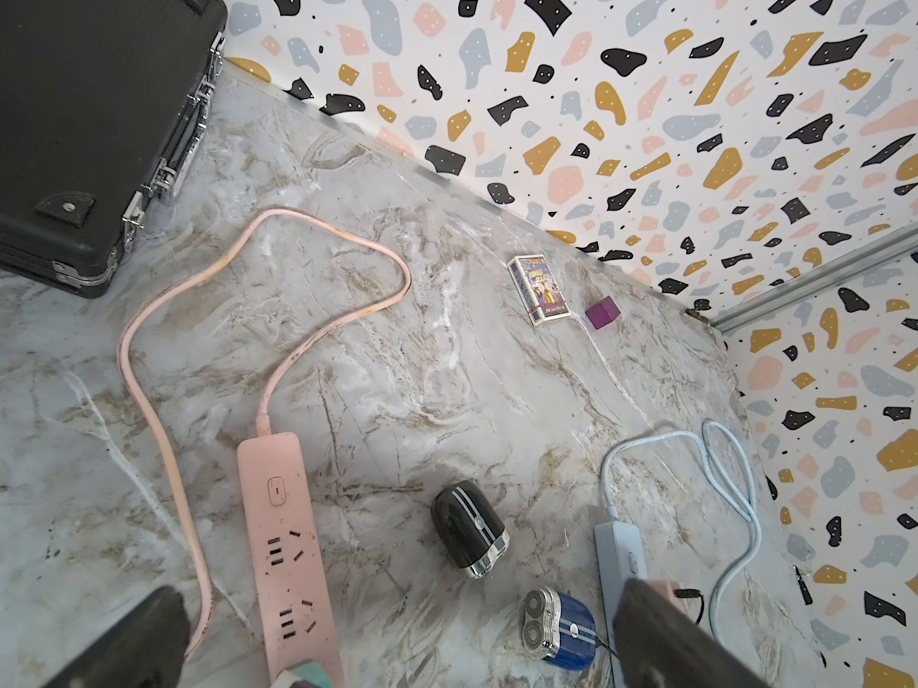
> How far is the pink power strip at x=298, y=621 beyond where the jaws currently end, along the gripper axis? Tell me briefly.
11.9 cm along the approach axis.
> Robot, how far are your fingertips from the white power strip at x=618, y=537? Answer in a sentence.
Distance is 44.4 cm.
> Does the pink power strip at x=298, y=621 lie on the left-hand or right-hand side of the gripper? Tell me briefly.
Confirmed: left.
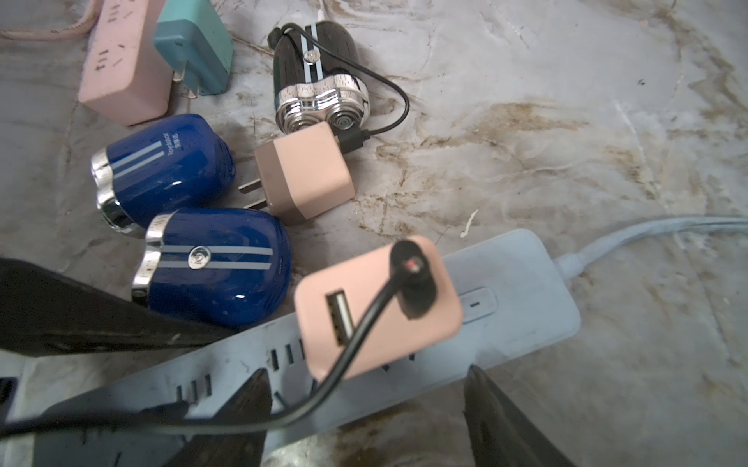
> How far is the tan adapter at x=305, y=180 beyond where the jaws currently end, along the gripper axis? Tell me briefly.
6.7 cm along the approach axis.
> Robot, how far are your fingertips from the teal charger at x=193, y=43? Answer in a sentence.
Distance is 20.4 cm.
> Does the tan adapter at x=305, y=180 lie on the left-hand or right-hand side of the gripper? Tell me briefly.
Confirmed: left.
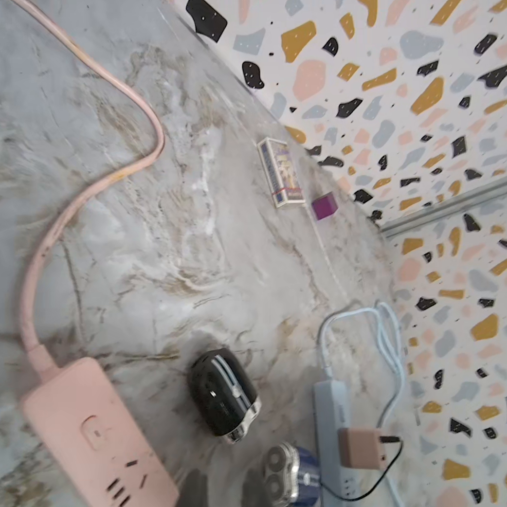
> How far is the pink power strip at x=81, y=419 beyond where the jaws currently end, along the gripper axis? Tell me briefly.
7.2 cm along the approach axis.
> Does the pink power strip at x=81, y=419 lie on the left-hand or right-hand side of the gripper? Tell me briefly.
Confirmed: left.
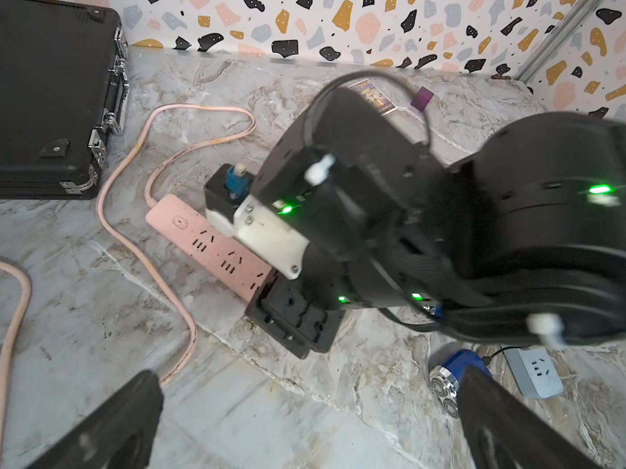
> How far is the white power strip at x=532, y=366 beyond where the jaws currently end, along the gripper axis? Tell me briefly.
19.0 cm along the approach axis.
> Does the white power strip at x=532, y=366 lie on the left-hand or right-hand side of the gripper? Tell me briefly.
Confirmed: right.
